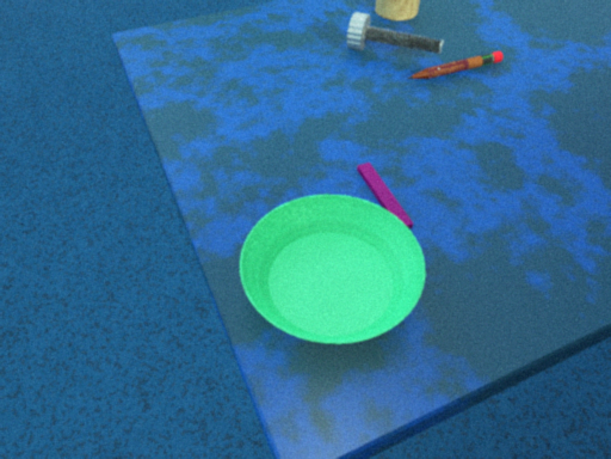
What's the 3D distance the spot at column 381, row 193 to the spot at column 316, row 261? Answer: 90 millimeters
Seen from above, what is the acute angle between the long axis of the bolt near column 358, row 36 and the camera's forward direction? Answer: 69°
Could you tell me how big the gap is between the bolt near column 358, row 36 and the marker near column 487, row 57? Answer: 14 millimeters
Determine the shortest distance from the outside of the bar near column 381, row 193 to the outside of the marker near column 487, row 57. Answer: 141 millimeters
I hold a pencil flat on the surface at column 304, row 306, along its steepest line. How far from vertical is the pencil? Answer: 90°
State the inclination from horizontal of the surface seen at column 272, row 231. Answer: 54°
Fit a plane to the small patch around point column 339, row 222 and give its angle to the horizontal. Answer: 51°
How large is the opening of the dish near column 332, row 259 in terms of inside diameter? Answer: 119 millimeters
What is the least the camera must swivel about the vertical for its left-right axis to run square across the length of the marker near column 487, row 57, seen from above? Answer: 68°
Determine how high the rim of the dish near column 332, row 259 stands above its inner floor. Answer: 23 millimeters
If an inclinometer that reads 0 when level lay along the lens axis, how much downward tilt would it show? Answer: 49°
